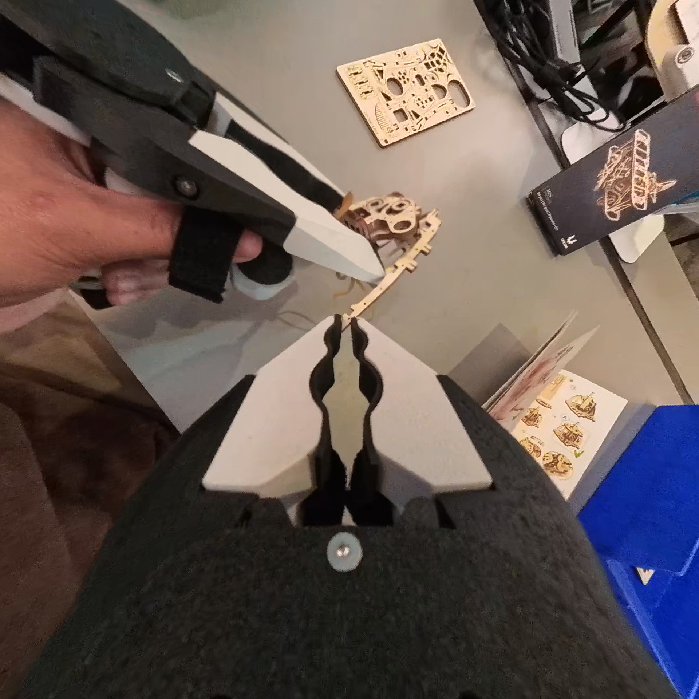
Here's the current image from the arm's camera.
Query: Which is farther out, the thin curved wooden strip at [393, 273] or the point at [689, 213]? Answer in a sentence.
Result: It would be the point at [689, 213].
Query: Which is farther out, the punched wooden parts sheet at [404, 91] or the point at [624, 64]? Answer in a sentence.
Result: It would be the point at [624, 64].
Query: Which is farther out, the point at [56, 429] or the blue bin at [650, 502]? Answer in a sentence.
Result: It would be the blue bin at [650, 502].
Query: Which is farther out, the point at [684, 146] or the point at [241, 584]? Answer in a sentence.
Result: It would be the point at [684, 146].
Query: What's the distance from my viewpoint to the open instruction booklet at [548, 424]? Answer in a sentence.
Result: It's 0.312 meters away.
